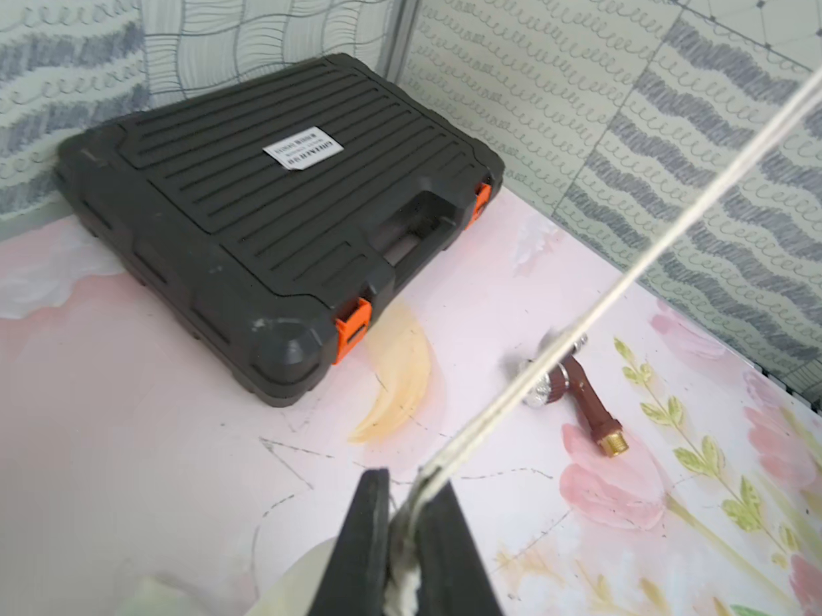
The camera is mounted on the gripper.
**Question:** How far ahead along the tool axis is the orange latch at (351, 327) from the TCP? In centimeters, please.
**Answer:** 21.5 centimeters

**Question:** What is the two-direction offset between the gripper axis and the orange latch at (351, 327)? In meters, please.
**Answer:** 0.039 meters left / 0.121 meters down

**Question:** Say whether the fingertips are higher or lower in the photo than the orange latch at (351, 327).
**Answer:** lower

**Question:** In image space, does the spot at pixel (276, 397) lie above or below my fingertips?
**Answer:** above

